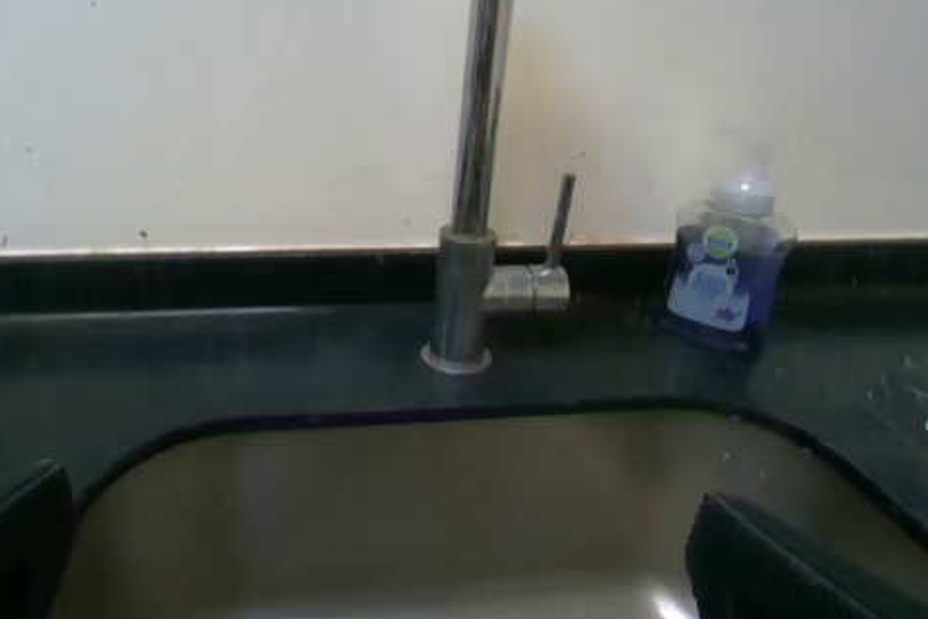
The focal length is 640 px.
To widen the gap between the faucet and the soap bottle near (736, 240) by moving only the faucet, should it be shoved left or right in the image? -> left
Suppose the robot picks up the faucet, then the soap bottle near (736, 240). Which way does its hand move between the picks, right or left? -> right
